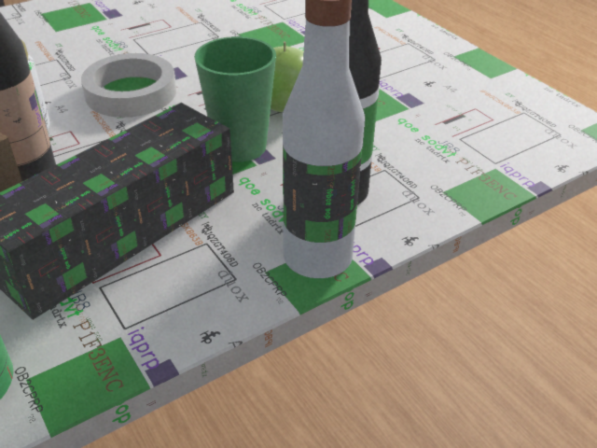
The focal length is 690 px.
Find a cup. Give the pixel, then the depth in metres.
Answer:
(240, 91), 0.626 metres

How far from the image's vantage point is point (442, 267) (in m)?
1.718

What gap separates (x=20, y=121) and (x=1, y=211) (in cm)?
11.1

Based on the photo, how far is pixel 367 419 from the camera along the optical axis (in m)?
1.387

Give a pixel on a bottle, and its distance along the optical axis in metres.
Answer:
(322, 147), 0.482 metres

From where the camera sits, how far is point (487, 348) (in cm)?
152.6

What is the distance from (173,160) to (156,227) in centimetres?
6.3

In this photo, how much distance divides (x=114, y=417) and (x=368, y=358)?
107.0 cm

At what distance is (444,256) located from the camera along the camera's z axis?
2.022ft

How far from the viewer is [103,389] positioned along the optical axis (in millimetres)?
483

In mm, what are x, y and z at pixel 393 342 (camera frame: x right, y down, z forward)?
(212, 265, 1537)

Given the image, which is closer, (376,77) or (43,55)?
(376,77)

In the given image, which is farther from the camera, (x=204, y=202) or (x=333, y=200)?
(x=204, y=202)

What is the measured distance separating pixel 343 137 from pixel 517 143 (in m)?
0.312

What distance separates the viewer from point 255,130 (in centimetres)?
66.6

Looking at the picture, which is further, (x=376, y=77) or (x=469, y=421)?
(x=469, y=421)

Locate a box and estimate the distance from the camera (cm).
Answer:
(109, 204), 53.6 cm

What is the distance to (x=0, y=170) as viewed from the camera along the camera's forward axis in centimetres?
55.3

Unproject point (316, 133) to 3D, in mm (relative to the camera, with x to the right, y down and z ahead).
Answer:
(13, -63, 476)

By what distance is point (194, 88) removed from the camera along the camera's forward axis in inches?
31.43
